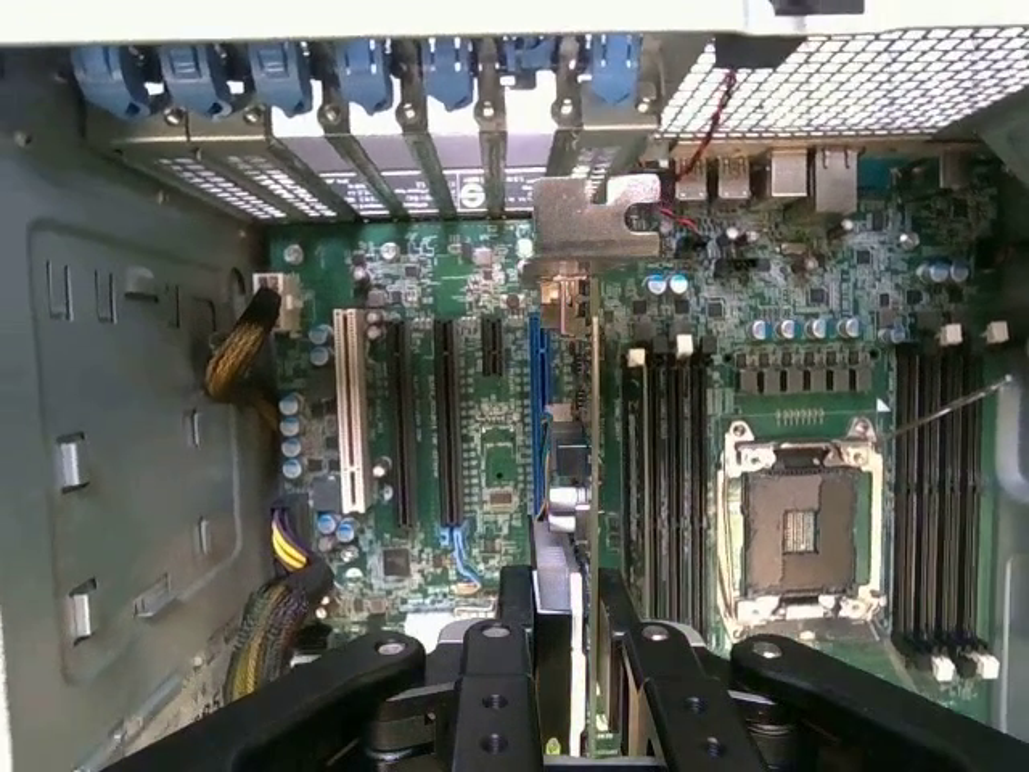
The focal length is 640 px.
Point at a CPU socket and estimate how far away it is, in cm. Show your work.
Pixel: (798, 531)
Edge pixels: (798, 441), (802, 626)
Size in the image = √((802 - 798)² + (626 - 441)²) = 185 px
True size ≈ 8.3 cm
Depth = focal length · true size / size in the image = 640 · 8.3 / 185 = 28.7 cm
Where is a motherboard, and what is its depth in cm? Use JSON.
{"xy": [483, 484], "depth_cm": 28.1}
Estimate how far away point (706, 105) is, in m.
0.203
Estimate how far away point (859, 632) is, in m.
0.278
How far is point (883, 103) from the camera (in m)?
0.204
